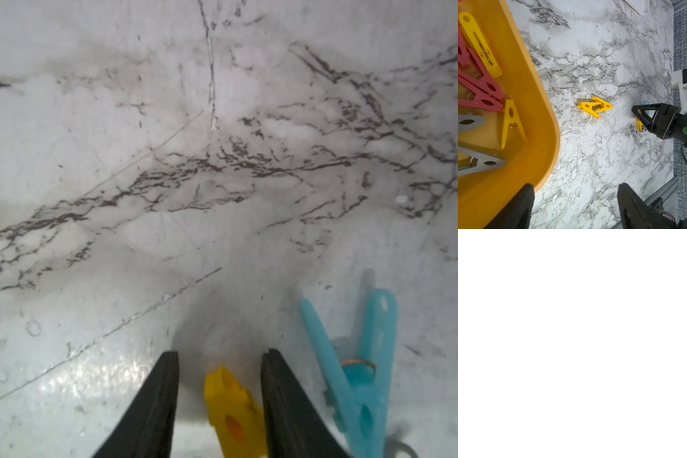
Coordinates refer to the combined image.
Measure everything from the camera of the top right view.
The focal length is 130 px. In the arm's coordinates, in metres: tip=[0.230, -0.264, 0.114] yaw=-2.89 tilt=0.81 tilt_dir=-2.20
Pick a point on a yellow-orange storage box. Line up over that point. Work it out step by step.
Yellow-orange storage box: at (539, 103)
Spot straight below the gripper: (549, 172)
Offset right in the picture ≈ -0.007 m
Offset up in the picture ≈ 0.063 m
Picture right, in the arm's axes = (cos(yaw), sin(yaw)) = (cos(-2.89), sin(-2.89)) = (-0.969, -0.249)
Picture up, in the arm's axes = (-sin(yaw), cos(yaw)) = (0.249, -0.969)
Move = offset right × picture right + offset up × picture up = -0.007 × (-0.969, -0.249) + 0.063 × (0.249, -0.969) = (0.022, -0.059) m
New position = tip + move = (0.230, -0.264) + (0.022, -0.059) = (0.252, -0.323) m
Length of the move = √(0.022² + (-0.059)²) = 0.063 m
Lined up already (within 0.02 m)? 0.063 ≥ 0.02, so no
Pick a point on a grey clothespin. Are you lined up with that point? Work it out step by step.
Grey clothespin: at (635, 136)
Spot straight below the gripper: (549, 172)
Offset right in the picture ≈ 0.289 m
Offset up in the picture ≈ 0.003 m
Picture right, in the arm's axes = (cos(yaw), sin(yaw)) = (cos(-2.89), sin(-2.89)) = (-0.969, -0.249)
Picture up, in the arm's axes = (-sin(yaw), cos(yaw)) = (0.249, -0.969)
Move = offset right × picture right + offset up × picture up = 0.289 × (-0.969, -0.249) + 0.003 × (0.249, -0.969) = (-0.279, -0.075) m
New position = tip + move = (0.230, -0.264) + (-0.279, -0.075) = (-0.049, -0.339) m
Length of the move = √((-0.279)² + (-0.075)²) = 0.289 m
Lined up (within 0.02 m)? 0.289 ≥ 0.02, so no
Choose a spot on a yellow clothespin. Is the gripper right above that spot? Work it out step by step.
Yellow clothespin: at (598, 108)
Spot straight below the gripper: (549, 172)
Offset right in the picture ≈ 0.142 m
Offset up in the picture ≈ 0.066 m
Picture right, in the arm's axes = (cos(yaw), sin(yaw)) = (cos(-2.89), sin(-2.89)) = (-0.969, -0.249)
Picture up, in the arm's axes = (-sin(yaw), cos(yaw)) = (0.249, -0.969)
Move = offset right × picture right + offset up × picture up = 0.142 × (-0.969, -0.249) + 0.066 × (0.249, -0.969) = (-0.121, -0.099) m
New position = tip + move = (0.230, -0.264) + (-0.121, -0.099) = (0.109, -0.363) m
Length of the move = √((-0.121)² + (-0.099)²) = 0.156 m
Lined up (within 0.02 m)? 0.156 ≥ 0.02, so no
